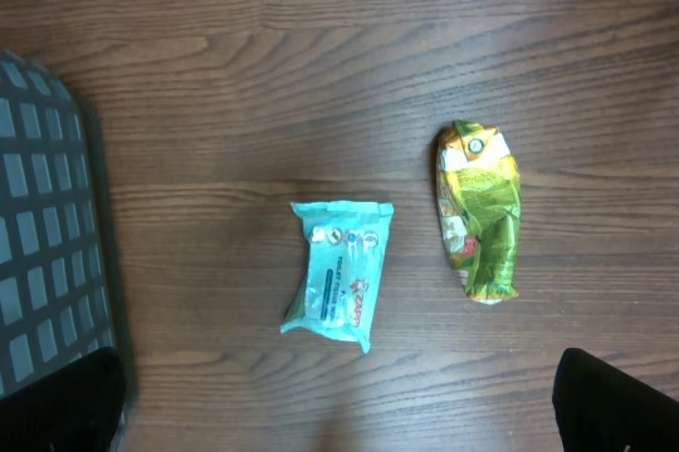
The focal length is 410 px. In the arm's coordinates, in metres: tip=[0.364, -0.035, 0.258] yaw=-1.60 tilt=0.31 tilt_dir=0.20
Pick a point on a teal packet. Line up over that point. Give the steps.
Teal packet: at (346, 225)
Spot straight below the gripper: (352, 222)
Gap right in the picture ≈ -0.005 m
Gap up in the picture ≈ -0.002 m
Picture right, in the arm's axes = (cos(yaw), sin(yaw)) = (cos(-1.60), sin(-1.60)) = (-0.029, -1.000)
Picture up, in the arm's axes = (-sin(yaw), cos(yaw)) = (1.000, -0.029)
Move = gap right × picture right + gap up × picture up = -0.005 × (-0.029, -1.000) + (-0.002) × (1.000, -0.029) = (-0.002, 0.005) m
Target = tip + move = (0.364, -0.035) + (-0.002, 0.005) = (0.362, -0.030) m
Length of the move = √((-0.002)² + 0.005²) = 0.005 m
Lined up already (within 0.02 m)? 0.005 < 0.02, so yes
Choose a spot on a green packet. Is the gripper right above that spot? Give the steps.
Green packet: at (477, 167)
Spot straight below the gripper: (352, 222)
Gap right in the picture ≈ 0.089 m
Gap up in the picture ≈ 0.047 m
Picture right, in the arm's axes = (cos(yaw), sin(yaw)) = (cos(-1.60), sin(-1.60)) = (-0.029, -1.000)
Picture up, in the arm's axes = (-sin(yaw), cos(yaw)) = (1.000, -0.029)
Move = gap right × picture right + gap up × picture up = 0.089 × (-0.029, -1.000) + 0.047 × (1.000, -0.029) = (0.044, -0.090) m
Target = tip + move = (0.364, -0.035) + (0.044, -0.090) = (0.408, -0.125) m
Length of the move = √(0.044² + (-0.090)²) = 0.100 m
Lined up (within 0.02 m)? 0.100 ≥ 0.02, so no
